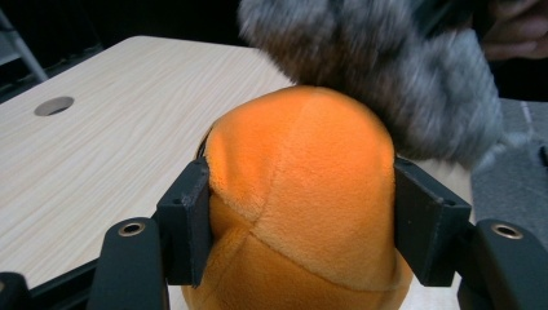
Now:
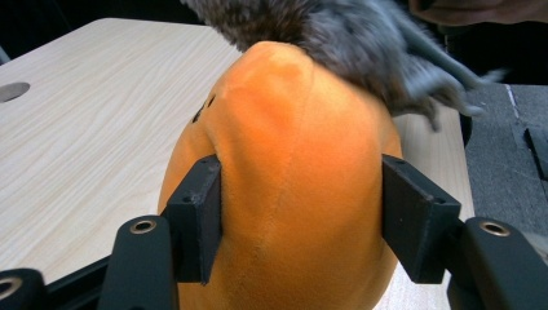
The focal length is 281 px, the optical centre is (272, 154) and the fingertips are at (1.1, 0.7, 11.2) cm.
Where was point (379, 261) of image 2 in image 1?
[393, 273]
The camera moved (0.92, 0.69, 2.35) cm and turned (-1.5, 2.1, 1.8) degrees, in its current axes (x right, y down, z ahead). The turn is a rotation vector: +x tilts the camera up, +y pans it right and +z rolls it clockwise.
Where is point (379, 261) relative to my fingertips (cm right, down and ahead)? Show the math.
In image 1: (393, 273)
Lens distortion: small
Without the rotation = (393, 273) rotated by (1.5, -2.1, -1.8) degrees = (383, 259)
Disparity in x = 383 − 379 = 4 px, too small to triangulate
Depth by eye ≈ 9.2 cm
Right of the camera = (x − centre x) × depth / focal length = (379 − 272) × 9.2 / 281 = 3.5 cm
Down from the camera = (y − centre y) × depth / focal length = (261 − 154) × 9.2 / 281 = 3.5 cm
Offset = (right, down, depth) − fingertips = (3.5, 3.5, 9.2) − (1.1, 0.7, 11.2) = (2.4, 2.8, -2.0) cm
Between the fingers? no
